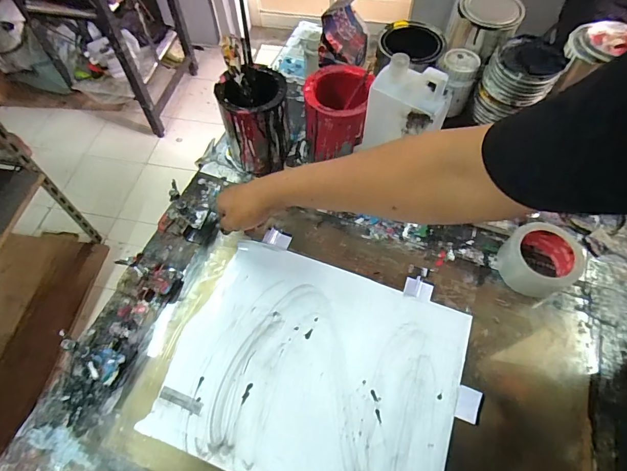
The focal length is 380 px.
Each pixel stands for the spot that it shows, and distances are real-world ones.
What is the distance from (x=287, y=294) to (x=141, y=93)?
4.812ft

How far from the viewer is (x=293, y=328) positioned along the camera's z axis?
546 millimetres

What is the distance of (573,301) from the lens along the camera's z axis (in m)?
0.566

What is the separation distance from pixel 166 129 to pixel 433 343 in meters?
1.807

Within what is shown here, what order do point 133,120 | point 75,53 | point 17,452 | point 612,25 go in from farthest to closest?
1. point 133,120
2. point 75,53
3. point 612,25
4. point 17,452

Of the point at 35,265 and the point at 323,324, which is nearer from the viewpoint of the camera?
the point at 323,324

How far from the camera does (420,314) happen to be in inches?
21.85

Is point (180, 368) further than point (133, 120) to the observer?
No

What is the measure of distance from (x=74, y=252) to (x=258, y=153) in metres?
1.245

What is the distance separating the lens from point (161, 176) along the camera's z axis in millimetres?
1776

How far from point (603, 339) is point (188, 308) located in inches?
23.46

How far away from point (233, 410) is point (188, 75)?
2.044m

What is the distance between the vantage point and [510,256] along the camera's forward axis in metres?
0.581

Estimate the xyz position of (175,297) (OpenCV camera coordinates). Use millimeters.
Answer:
(-208, 94, 574)

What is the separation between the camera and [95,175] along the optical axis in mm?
1642

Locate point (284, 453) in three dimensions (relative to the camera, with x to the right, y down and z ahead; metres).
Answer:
(-0.036, 0.268, 0.469)

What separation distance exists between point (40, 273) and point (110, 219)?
1.119 feet

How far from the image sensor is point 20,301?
54.24 inches

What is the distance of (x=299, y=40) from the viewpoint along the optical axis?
0.866m

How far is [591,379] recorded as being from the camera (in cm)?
51.8

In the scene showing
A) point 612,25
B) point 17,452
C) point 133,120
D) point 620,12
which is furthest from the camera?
point 133,120

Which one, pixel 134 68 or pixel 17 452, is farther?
pixel 134 68

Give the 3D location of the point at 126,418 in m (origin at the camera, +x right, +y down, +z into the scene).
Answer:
(-0.241, 0.236, 0.491)
